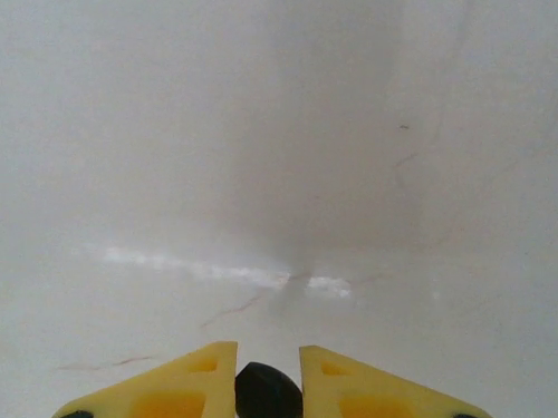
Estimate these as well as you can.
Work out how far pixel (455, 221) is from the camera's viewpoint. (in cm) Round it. 11 centimeters
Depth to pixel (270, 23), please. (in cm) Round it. 10 centimeters
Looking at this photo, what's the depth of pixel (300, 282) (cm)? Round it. 12 centimeters
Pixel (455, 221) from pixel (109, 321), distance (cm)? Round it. 10 centimeters
